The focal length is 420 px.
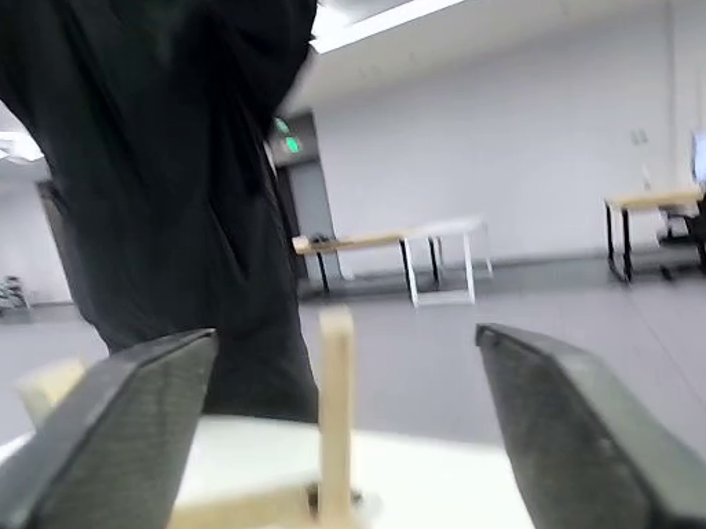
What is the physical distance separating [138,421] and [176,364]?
0.01 meters

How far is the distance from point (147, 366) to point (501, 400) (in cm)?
6.9

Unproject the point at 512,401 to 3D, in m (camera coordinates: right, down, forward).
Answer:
(0.032, 0.027, 0.081)

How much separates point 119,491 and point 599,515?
7.1 centimetres

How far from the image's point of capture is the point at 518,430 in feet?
0.26

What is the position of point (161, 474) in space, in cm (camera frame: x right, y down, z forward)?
(-3.4, 3.7, 7.1)

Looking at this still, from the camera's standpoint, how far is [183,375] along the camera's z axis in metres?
0.08

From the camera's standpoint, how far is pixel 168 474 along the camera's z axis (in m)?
0.07

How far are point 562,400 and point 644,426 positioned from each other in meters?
0.01

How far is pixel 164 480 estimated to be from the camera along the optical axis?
0.237 feet

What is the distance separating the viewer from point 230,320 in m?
0.59

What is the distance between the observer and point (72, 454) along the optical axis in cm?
5.5

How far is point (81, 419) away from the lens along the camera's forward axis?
6.0cm

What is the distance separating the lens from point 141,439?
0.07 meters

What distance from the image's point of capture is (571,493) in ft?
0.20

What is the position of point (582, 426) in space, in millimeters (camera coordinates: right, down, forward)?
(35, 24, 61)
